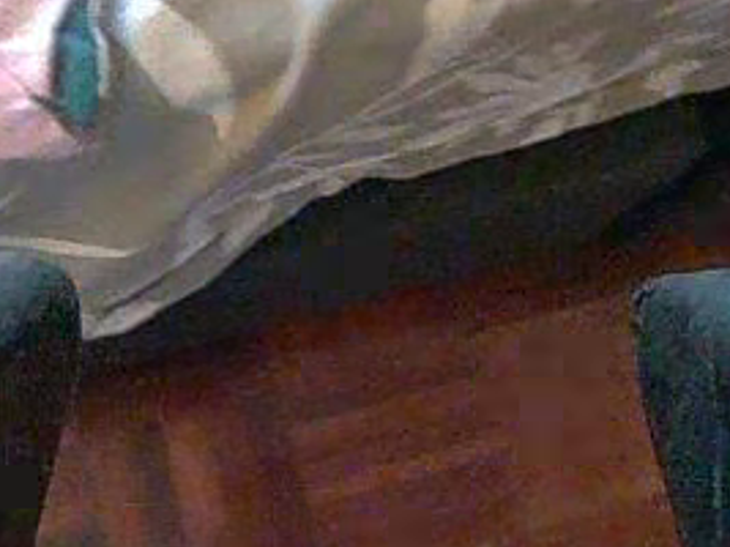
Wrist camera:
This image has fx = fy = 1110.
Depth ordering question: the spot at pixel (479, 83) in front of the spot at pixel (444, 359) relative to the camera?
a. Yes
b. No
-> a
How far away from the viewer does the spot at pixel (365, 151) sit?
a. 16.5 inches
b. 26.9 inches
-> a
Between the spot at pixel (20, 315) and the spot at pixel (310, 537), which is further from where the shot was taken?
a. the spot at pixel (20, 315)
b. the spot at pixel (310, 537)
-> b
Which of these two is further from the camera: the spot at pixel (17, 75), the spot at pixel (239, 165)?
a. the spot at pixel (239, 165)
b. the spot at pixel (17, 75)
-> a
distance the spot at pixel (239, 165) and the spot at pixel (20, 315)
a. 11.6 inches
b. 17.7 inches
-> a
